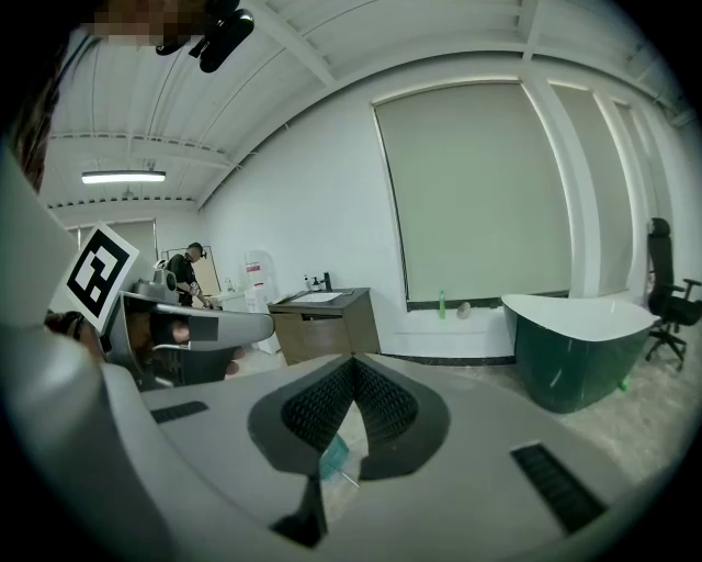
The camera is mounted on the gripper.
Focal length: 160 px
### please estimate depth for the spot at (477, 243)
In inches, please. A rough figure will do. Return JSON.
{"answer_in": 44}

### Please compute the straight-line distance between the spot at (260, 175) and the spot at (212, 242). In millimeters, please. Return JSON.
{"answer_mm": 2147}

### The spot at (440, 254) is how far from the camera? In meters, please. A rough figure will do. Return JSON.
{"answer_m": 1.28}

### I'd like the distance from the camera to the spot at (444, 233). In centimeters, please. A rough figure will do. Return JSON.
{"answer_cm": 123}

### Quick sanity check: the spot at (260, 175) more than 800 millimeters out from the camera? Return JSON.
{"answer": true}

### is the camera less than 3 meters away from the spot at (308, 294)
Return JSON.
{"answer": true}

